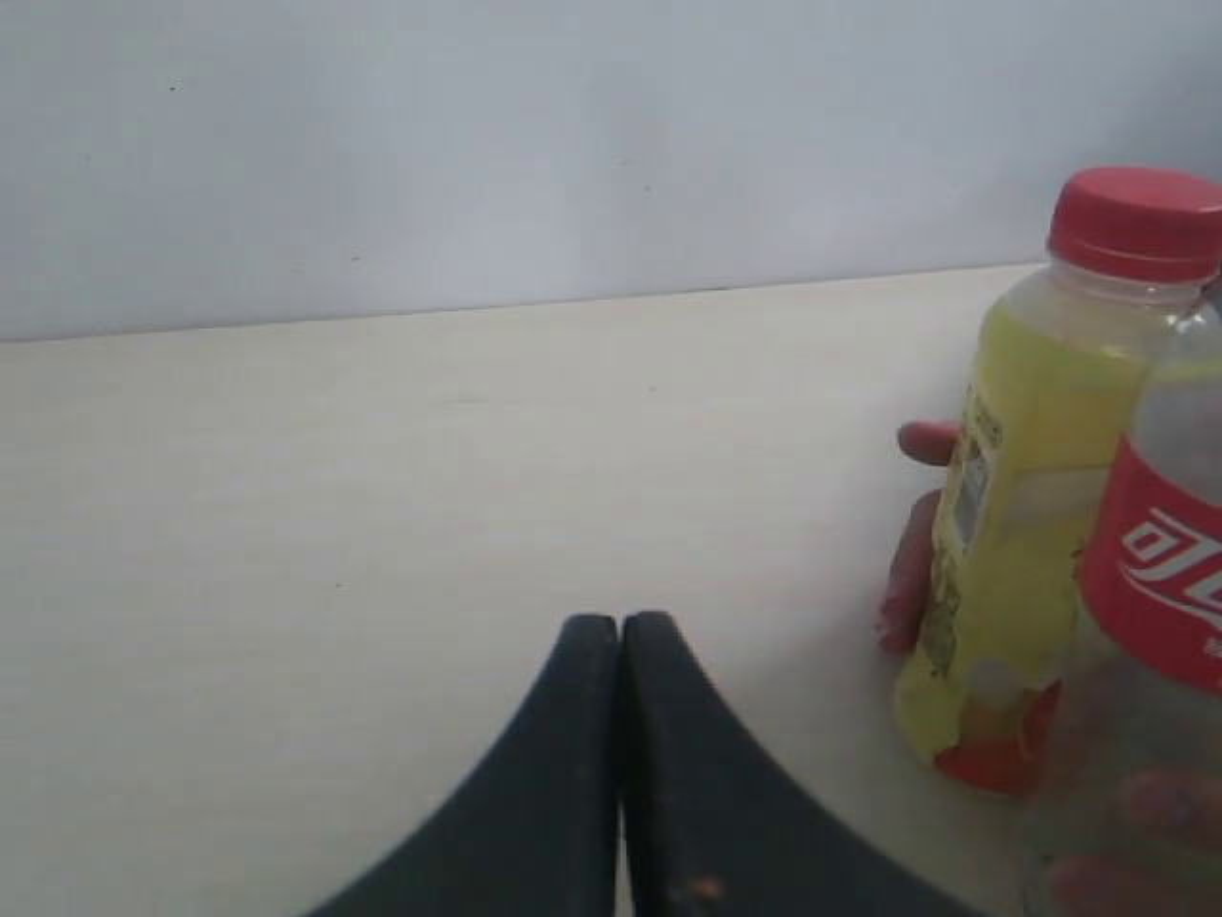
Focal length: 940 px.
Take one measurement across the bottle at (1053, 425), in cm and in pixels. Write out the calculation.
Actual span ≈ 20.3 cm
Opposite edges: (934, 764), (1145, 169)
Span in the image = √((1145 − 934)² + (764 − 169)²) = 631 px
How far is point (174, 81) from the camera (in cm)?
58.4
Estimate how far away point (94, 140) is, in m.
0.599
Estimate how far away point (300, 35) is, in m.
0.576
